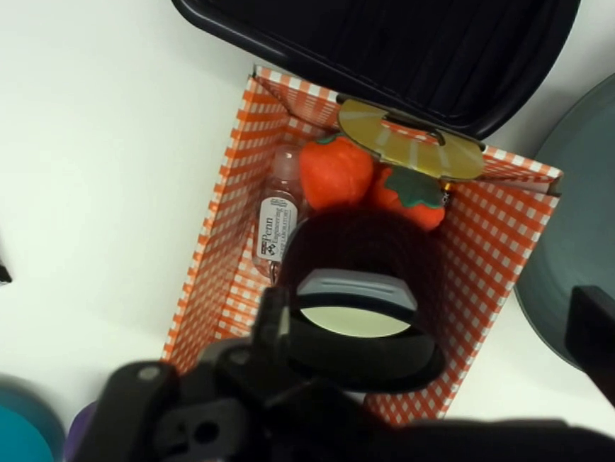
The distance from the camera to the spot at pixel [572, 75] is 34.9 cm.
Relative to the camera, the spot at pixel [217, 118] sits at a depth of 37.2 cm.
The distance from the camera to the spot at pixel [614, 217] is 37.2 cm.
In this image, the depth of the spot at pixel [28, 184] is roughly 39.3 cm.
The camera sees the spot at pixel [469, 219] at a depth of 33.8 cm.
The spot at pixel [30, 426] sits 42.6 cm from the camera.
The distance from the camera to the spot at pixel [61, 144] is 38.3 cm.
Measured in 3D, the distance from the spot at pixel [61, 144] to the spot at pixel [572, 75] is 36.2 cm.
